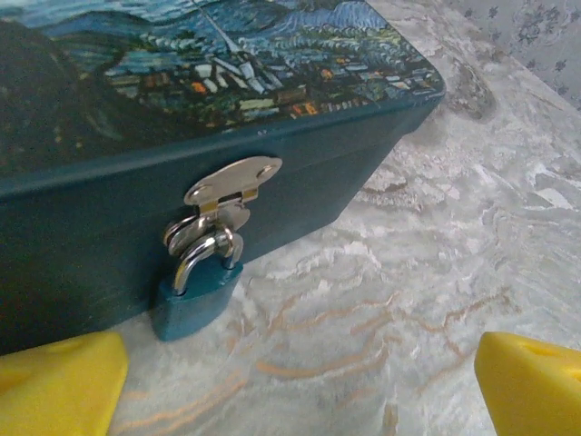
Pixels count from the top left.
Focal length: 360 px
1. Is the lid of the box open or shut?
The lid of the box is shut.
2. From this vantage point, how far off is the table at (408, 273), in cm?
about 16.6cm
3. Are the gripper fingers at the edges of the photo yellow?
Yes, the gripper fingers are yellow.
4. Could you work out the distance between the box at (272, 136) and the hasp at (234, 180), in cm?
about 1.2cm
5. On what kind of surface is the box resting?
The box is resting on a grey, marble-patterned surface with brownish veins.
